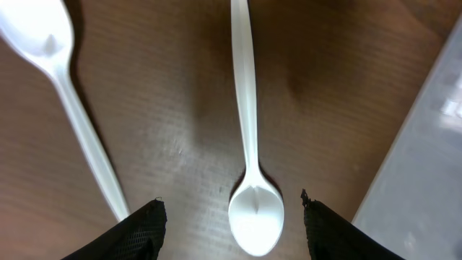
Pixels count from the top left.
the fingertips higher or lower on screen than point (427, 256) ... higher
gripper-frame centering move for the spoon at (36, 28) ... left: 10.1 cm, up: 6.7 cm
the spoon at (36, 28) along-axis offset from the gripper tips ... 6.0 cm
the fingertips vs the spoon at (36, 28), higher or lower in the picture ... lower
